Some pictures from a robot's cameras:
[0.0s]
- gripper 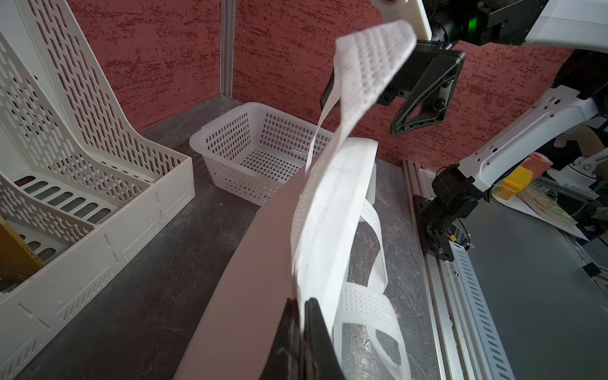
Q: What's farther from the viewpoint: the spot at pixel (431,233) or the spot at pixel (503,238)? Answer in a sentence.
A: Of the spot at pixel (431,233) and the spot at pixel (503,238), the one with the larger depth is the spot at pixel (503,238).
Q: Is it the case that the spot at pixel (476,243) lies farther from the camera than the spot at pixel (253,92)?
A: No.
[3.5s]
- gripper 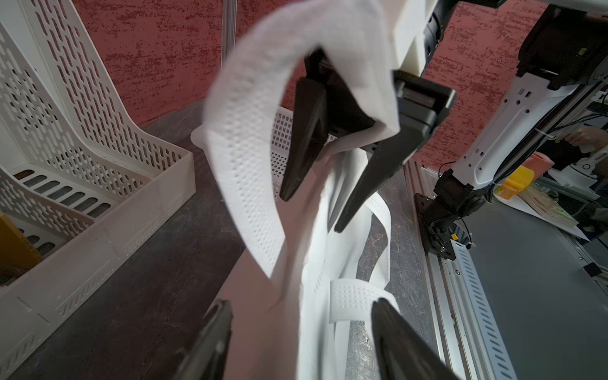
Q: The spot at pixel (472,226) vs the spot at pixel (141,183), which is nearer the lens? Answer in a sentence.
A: In the depth comparison of the spot at pixel (472,226) and the spot at pixel (141,183), the closer one is the spot at pixel (141,183).
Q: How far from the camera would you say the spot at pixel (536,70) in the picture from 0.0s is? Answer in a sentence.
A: Seen from the camera, the spot at pixel (536,70) in the picture from 0.0s lies at a depth of 57.6 cm.
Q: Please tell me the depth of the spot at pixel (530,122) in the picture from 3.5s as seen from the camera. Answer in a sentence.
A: The camera depth at the spot at pixel (530,122) in the picture from 3.5s is 33.6 cm.
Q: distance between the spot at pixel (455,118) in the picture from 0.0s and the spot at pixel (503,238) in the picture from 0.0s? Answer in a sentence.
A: Measured in 3D, the distance from the spot at pixel (455,118) in the picture from 0.0s to the spot at pixel (503,238) in the picture from 0.0s is 36.3 cm.
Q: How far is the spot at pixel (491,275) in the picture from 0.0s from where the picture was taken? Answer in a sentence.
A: The range from the camera to the spot at pixel (491,275) in the picture from 0.0s is 48.6 cm.
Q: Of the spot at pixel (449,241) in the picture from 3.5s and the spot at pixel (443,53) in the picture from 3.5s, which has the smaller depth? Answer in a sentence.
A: Between the spot at pixel (449,241) in the picture from 3.5s and the spot at pixel (443,53) in the picture from 3.5s, the one closer to the camera is the spot at pixel (449,241) in the picture from 3.5s.
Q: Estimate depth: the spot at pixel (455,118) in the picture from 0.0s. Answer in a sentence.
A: The camera's distance to the spot at pixel (455,118) in the picture from 0.0s comes out to 68.9 cm.
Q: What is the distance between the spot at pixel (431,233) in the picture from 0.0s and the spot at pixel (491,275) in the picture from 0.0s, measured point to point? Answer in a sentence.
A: The distance of the spot at pixel (431,233) in the picture from 0.0s from the spot at pixel (491,275) in the picture from 0.0s is about 15.5 cm.
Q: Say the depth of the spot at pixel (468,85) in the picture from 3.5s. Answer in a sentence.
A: Looking through the camera, the spot at pixel (468,85) in the picture from 3.5s is about 63.5 cm away.
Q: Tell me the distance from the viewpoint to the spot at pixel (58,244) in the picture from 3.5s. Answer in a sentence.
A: The camera's distance to the spot at pixel (58,244) in the picture from 3.5s comes out to 28.9 cm.
